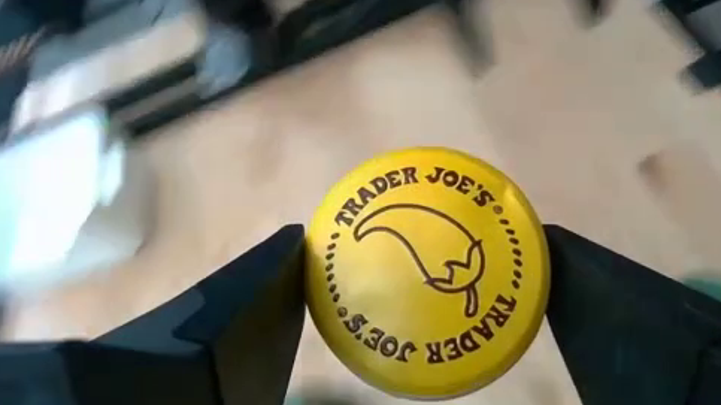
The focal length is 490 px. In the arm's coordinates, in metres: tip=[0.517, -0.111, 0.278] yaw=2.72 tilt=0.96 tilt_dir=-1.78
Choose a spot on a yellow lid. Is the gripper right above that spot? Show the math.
Yellow lid: at (426, 271)
Going straight down, the gripper lands at: (421, 254)
Gap right in the picture: about 0.004 m
Gap up in the picture: about -0.010 m
Picture right, in the arm's axes = (cos(yaw), sin(yaw)) = (cos(2.72), sin(2.72)) = (-0.912, 0.409)
Picture up, in the arm's axes = (-sin(yaw), cos(yaw)) = (-0.409, -0.912)
Move = gap right * picture right + gap up * picture up = 0.004 * (-0.912, 0.409) + (-0.010) * (-0.409, -0.912) = (0.000, 0.011) m
New position = tip + move = (0.517, -0.111) + (0.000, 0.011) = (0.517, -0.100) m
Distance to move = sqrt(0.000^2 + 0.011^2) = 0.011 m
Lined up (within 0.02 m)? 0.011 < 0.02, so yes
